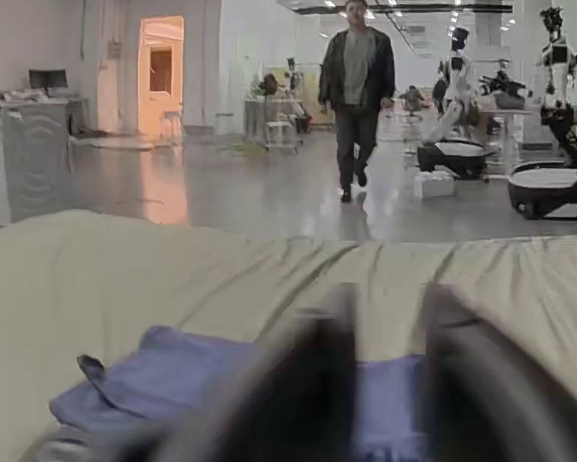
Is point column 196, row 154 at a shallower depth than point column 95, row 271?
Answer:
no
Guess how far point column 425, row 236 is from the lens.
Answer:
267.3 cm
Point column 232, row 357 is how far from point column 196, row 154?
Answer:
551.4 cm
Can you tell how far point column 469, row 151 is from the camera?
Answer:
383.9 cm
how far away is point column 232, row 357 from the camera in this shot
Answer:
72.4 cm
